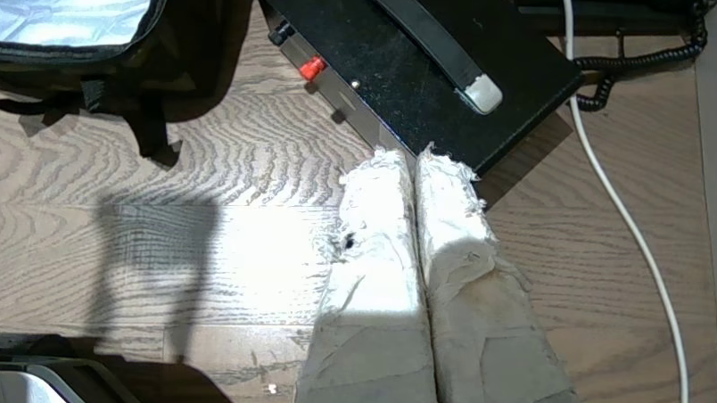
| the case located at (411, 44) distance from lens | 531 millimetres. |
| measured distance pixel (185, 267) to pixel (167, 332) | 73 millimetres. |
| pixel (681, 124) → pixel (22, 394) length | 698 millimetres. |
